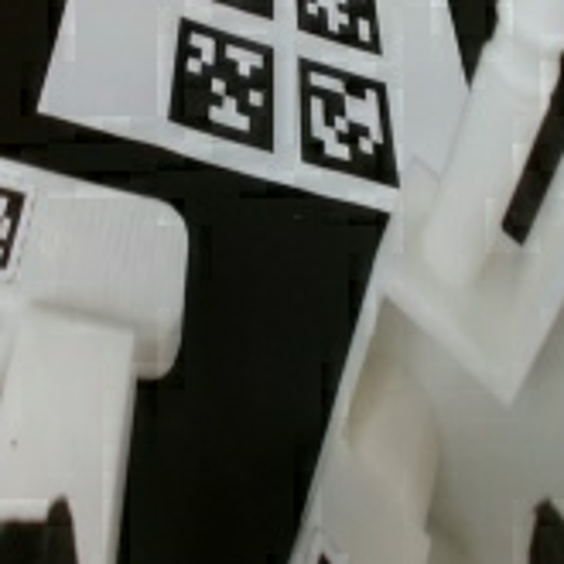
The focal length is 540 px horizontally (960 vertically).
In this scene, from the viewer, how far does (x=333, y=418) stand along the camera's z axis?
0.155 metres

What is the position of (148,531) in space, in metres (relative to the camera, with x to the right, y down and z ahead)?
(-0.040, 0.042, 0.162)

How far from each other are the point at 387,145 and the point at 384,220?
0.033 m

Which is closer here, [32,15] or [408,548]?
[408,548]

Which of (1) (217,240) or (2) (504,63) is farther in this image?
(1) (217,240)

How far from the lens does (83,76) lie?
0.237 m

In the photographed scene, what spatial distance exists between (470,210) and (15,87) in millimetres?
188

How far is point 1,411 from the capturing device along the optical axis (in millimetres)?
135

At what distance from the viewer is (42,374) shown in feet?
0.463

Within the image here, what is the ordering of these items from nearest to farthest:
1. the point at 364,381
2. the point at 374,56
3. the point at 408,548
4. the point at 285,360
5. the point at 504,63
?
1. the point at 504,63
2. the point at 408,548
3. the point at 364,381
4. the point at 285,360
5. the point at 374,56

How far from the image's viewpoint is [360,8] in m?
0.315

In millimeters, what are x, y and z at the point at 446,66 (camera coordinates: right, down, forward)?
(93, -69, 309)

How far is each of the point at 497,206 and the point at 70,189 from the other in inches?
5.23

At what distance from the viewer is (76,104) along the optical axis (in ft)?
0.750

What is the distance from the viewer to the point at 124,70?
0.803ft

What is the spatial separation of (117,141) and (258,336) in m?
0.078

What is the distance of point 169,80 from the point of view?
249 mm

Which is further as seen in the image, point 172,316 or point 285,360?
point 285,360

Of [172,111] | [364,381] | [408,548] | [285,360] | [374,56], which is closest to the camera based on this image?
[408,548]

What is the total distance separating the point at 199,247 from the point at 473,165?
118 mm

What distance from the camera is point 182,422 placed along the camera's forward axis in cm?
17.9

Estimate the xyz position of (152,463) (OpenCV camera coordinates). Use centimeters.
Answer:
(-4.1, 3.2, 17.1)

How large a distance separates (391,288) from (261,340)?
81mm
